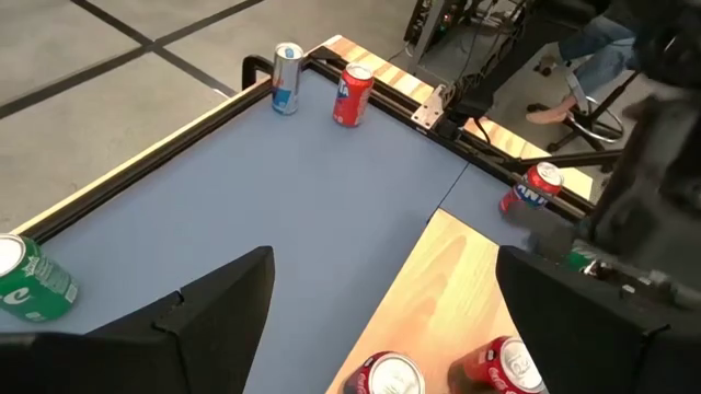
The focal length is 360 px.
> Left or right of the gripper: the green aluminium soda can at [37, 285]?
Going by the photo, left.
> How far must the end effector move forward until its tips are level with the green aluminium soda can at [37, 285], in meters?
0.223 m along the approach axis.
